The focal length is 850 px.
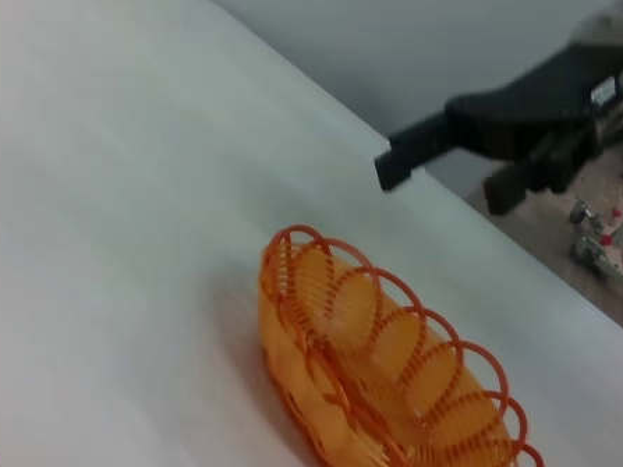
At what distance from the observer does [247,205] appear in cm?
55.0

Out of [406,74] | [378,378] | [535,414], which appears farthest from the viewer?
[406,74]

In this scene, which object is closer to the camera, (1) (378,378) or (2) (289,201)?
(1) (378,378)

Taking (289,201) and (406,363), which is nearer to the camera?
(406,363)

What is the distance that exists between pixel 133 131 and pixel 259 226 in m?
0.101

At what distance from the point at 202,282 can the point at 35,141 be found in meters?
0.119

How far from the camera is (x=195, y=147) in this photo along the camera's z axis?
57.3 cm

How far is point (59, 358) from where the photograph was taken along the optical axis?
331 mm

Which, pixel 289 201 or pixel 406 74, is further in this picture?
pixel 406 74

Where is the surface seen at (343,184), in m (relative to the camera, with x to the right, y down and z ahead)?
(0.026, -0.040, 0.692)

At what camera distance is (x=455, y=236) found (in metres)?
0.758

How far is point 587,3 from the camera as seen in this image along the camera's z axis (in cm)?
83.2

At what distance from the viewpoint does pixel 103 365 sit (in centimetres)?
34.5

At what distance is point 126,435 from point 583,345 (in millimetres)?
503

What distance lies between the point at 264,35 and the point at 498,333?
437 millimetres

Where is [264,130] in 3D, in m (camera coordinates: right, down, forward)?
(-0.038, -0.083, 0.680)

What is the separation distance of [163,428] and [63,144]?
7.86 inches

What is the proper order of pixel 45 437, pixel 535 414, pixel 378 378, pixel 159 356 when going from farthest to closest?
1. pixel 535 414
2. pixel 378 378
3. pixel 159 356
4. pixel 45 437

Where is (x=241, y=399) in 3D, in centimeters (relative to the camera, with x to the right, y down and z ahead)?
(-3.2, 7.5, 38.3)

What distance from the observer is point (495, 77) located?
0.874 metres

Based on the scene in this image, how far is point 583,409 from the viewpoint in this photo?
61.9cm

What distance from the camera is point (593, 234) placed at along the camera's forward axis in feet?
12.665

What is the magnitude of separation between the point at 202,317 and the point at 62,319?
8.3 centimetres
